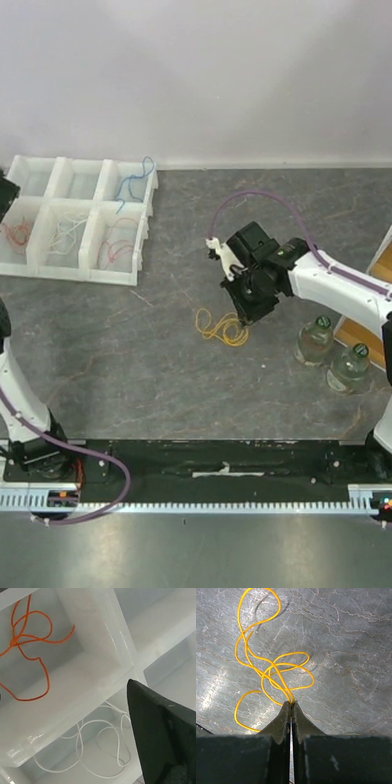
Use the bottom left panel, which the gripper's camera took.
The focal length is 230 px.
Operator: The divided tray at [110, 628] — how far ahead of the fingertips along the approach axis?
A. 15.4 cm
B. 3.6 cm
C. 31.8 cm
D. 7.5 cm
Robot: D
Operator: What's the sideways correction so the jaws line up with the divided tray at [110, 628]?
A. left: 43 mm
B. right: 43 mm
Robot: B
